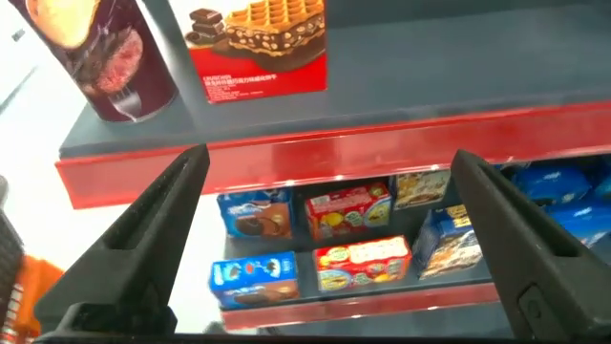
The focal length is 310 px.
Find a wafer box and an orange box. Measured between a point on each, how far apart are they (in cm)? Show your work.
Wafer box: at (253, 39), depth: about 19.6 cm
Orange box: at (357, 264), depth: about 45.1 cm
Difference across the image: about 23.9 cm
Depth difference = 45.1 - 19.6 = 25.5 cm
Straight-line distance = sqrt(difference across the image^2 + depth difference^2) = sqrt(23.9^2 + 25.5^2) = 34.9 cm
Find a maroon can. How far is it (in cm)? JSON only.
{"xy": [94, 32], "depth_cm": 17.6}
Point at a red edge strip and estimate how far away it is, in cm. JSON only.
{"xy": [465, 295], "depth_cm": 49.9}
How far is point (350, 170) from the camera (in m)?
0.219
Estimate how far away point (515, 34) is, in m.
0.272
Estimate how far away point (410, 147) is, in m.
0.215
